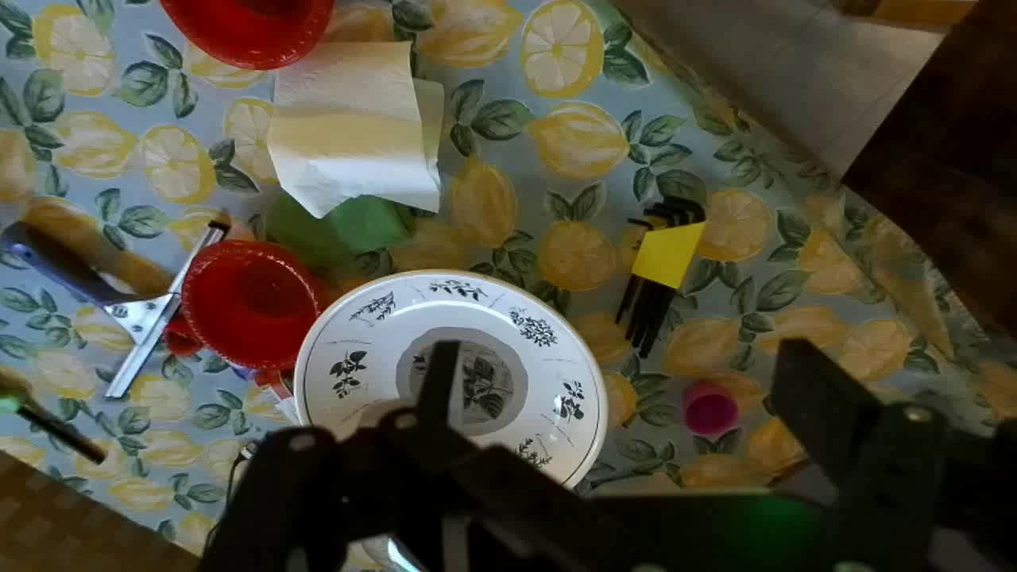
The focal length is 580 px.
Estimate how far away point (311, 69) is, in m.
0.502
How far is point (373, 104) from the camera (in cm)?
49.5
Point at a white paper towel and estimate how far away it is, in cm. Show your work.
Position in the image: (351, 140)
Opposite edges: (269, 129), (440, 129)
Span in pixels = 440 - 269 = 171 px
True span ~ 14.6 cm
Distance from the camera = focal length * true span / span in pixels = 580 * 14.6 / 171 = 49.5 cm
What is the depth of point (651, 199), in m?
0.563
